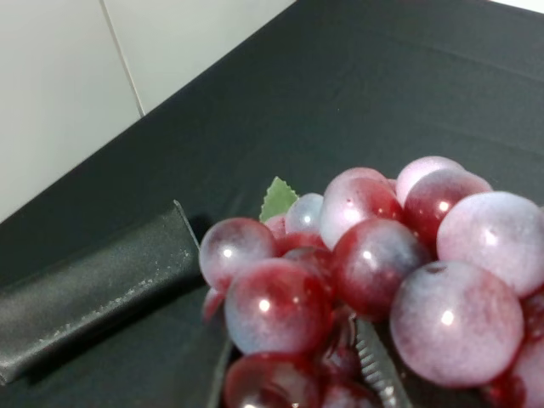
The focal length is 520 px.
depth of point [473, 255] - 9.4 centimetres
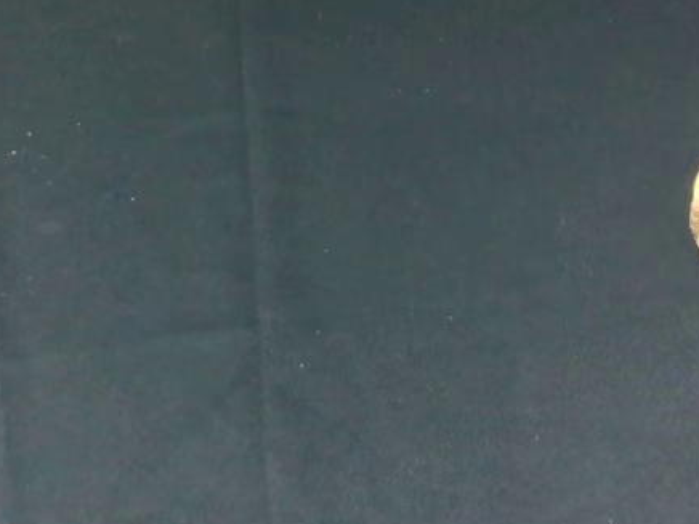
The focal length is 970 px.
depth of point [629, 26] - 48.6 centimetres
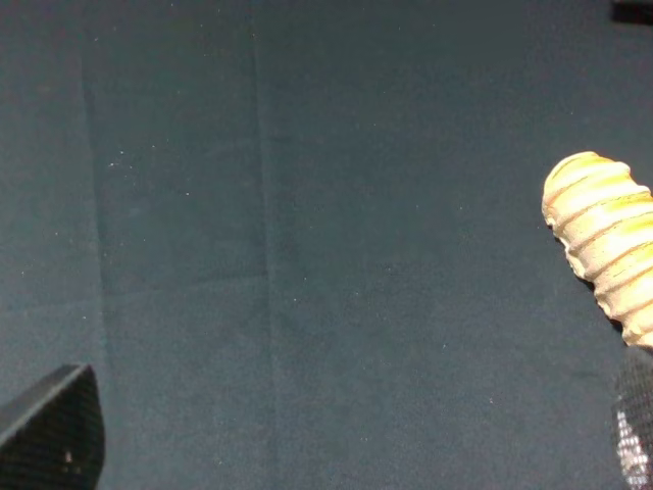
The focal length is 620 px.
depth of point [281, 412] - 35.3 centimetres
